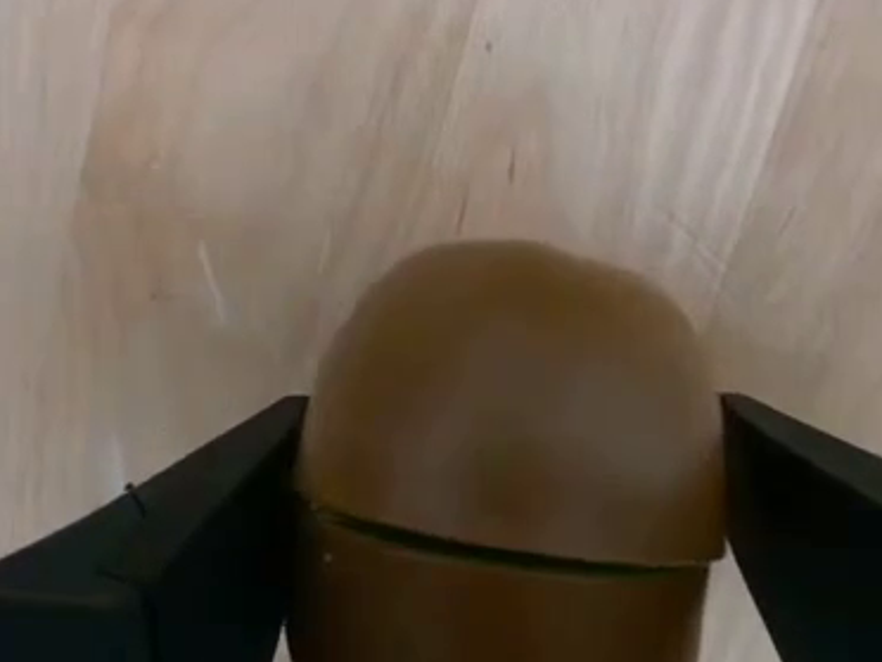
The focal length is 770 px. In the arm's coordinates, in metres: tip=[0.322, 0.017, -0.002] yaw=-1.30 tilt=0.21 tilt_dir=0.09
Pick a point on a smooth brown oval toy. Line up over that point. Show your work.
Smooth brown oval toy: at (508, 478)
Where the gripper would land: (505, 427)
Offset right in the image ≈ -0.004 m
Offset up in the image ≈ 0.005 m (measured parallel to the ground, though from here the point appears below the landing spot)
Image right, in the arm's axes = (cos(yaw), sin(yaw)) = (cos(-1.30), sin(-1.30)) = (0.267, -0.964)
Image up, in the arm's axes = (-sin(yaw), cos(yaw)) = (0.964, 0.267)
Move = offset right · image right + offset up · image up = -0.004 · (0.267, -0.964) + 0.005 · (0.964, 0.267) = (0.004, 0.005) m
Goal = tip + move = (0.322, 0.017) + (0.004, 0.005) = (0.326, 0.022) m
Length of the move = √(0.004² + 0.005²) = 0.006 m
Lined up before moving (within 0.02 m)? 0.006 < 0.02, so yes
